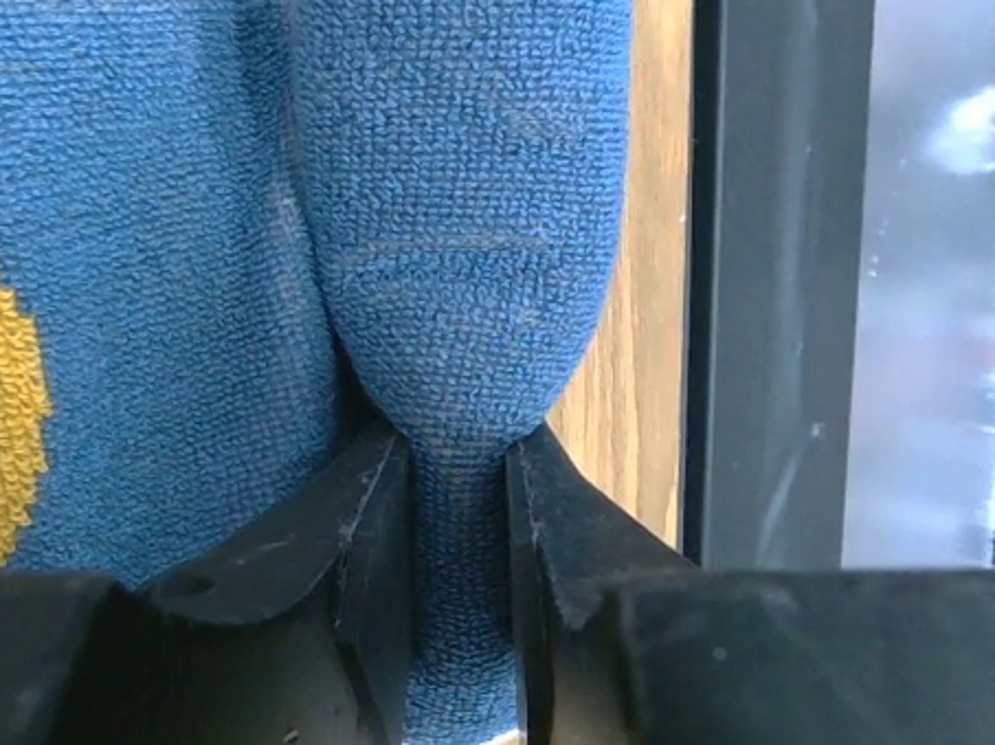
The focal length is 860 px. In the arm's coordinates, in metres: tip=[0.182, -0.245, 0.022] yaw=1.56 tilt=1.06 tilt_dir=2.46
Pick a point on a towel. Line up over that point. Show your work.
Towel: pixel (126, 214)
Going straight down, the gripper lands at: (418, 410)
Gap right in the picture ≈ -0.053 m
Gap up in the picture ≈ 0.035 m
Picture right, in the arm's axes = (cos(yaw), sin(yaw)) = (cos(1.56), sin(1.56)) = (0.011, 1.000)
Picture up, in the arm's axes = (-sin(yaw), cos(yaw)) = (-1.000, 0.011)
Move = gap right × picture right + gap up × picture up = -0.053 × (0.011, 1.000) + 0.035 × (-1.000, 0.011) = (-0.036, -0.053) m
Target = tip + move = (0.182, -0.245) + (-0.036, -0.053) = (0.146, -0.298) m
Distance to move = √((-0.036)² + (-0.053)²) = 0.064 m
Lined up to begin with (within 0.02 m)? 0.064 ≥ 0.02, so no
